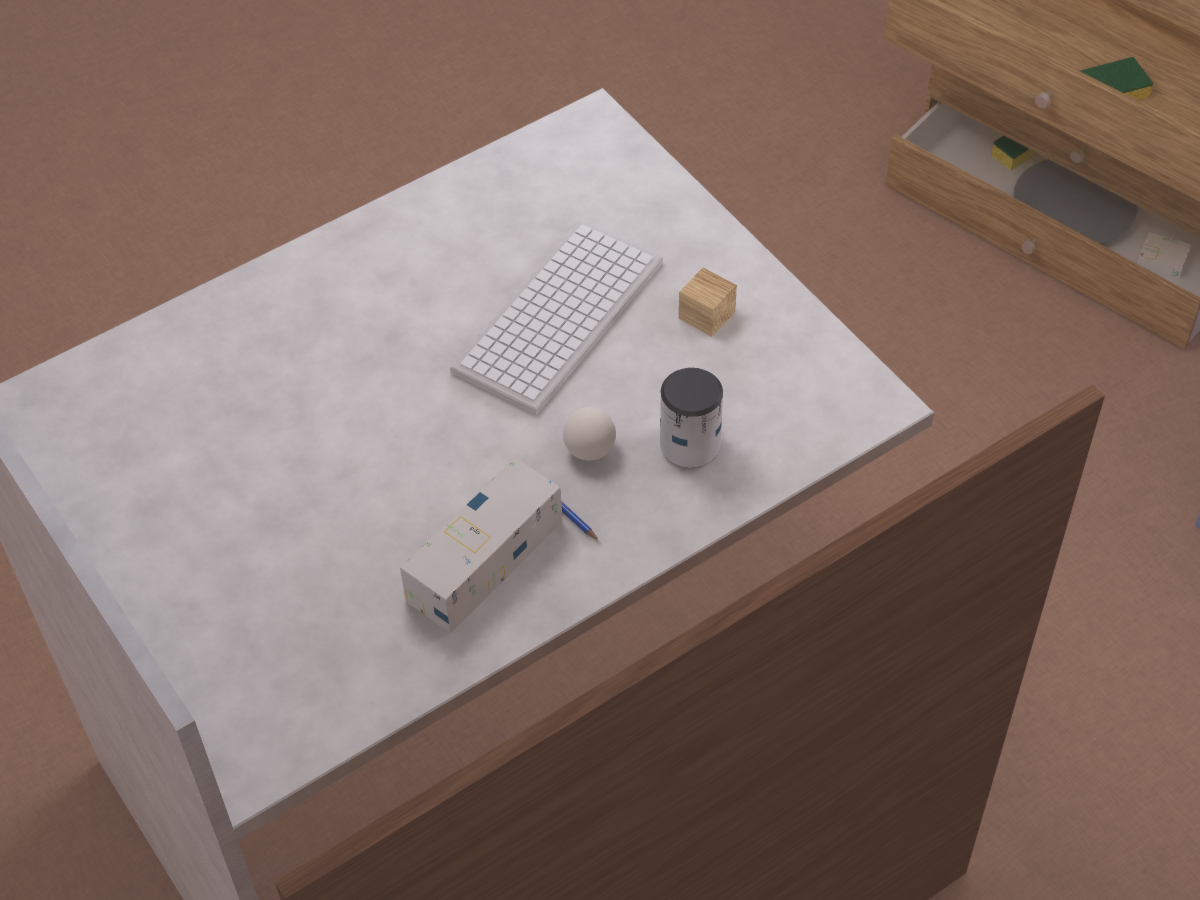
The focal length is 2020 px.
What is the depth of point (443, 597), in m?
2.259
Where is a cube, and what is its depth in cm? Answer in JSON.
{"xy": [707, 301], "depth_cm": 254.3}
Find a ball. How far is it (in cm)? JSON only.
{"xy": [589, 433], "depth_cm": 241.2}
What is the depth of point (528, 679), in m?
3.348
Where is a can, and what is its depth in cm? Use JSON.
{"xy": [691, 417], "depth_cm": 236.6}
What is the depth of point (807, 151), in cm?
408.4
